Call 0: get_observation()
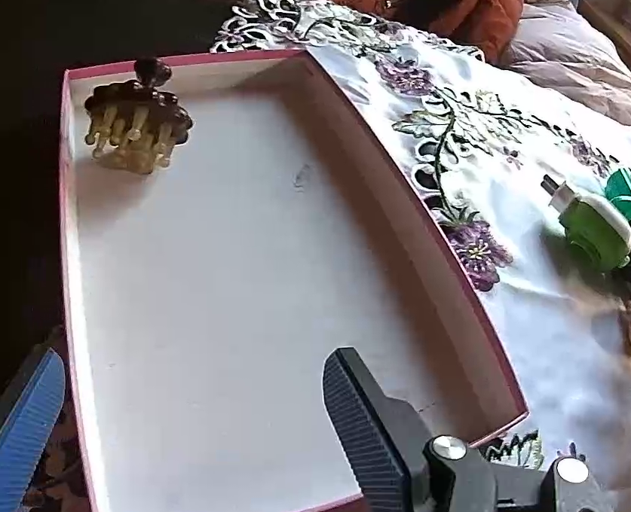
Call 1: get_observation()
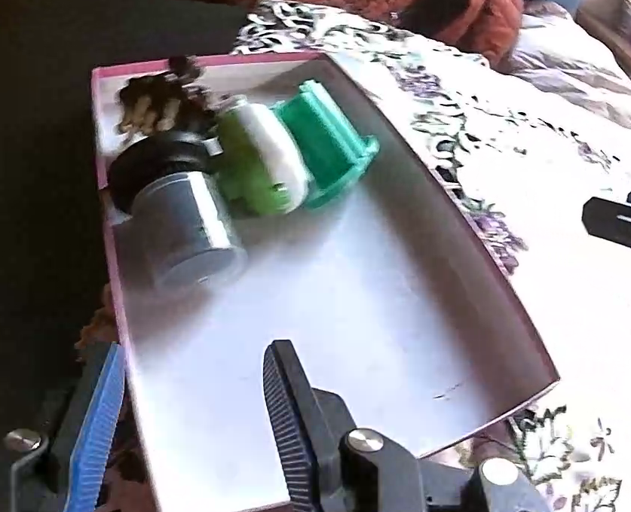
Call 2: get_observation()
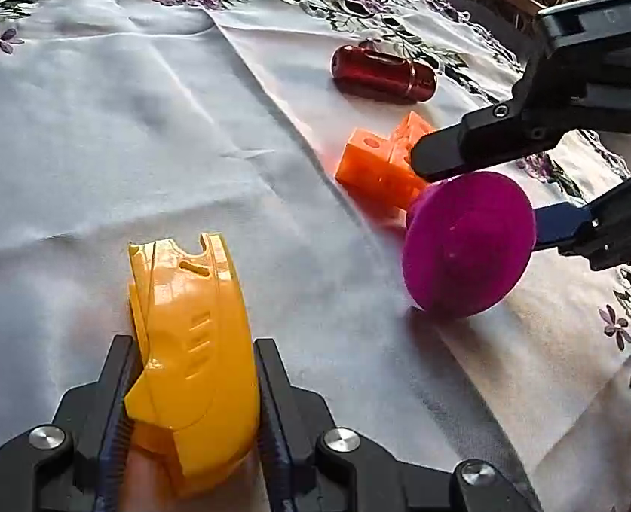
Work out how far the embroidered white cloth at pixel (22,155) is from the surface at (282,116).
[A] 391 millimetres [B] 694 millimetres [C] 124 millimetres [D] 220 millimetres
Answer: [C]
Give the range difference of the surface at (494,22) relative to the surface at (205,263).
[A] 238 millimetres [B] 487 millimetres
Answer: [B]
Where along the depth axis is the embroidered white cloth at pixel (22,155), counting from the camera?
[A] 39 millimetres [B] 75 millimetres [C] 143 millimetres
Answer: [C]
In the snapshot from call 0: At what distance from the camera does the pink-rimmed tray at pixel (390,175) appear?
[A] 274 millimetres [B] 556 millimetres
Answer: [A]
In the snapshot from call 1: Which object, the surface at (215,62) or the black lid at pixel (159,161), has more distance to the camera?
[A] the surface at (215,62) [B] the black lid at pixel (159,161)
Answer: [A]
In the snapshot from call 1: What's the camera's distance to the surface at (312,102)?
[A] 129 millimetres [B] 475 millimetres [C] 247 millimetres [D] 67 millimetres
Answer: [C]
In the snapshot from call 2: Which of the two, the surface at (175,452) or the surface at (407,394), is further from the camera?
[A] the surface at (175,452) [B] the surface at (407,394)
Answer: [B]
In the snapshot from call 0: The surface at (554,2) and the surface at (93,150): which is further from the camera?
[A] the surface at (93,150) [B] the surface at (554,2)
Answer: [B]
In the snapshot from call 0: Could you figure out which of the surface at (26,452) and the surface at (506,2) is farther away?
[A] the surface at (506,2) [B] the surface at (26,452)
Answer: [A]
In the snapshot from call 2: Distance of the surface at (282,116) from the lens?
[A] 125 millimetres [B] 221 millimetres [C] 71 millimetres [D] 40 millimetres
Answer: [B]
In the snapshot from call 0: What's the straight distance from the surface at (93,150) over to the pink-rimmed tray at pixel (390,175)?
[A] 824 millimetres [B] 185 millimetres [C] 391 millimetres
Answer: [B]
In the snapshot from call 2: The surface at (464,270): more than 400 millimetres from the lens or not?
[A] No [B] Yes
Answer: [A]
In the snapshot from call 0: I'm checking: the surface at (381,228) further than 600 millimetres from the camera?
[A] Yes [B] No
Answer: [B]
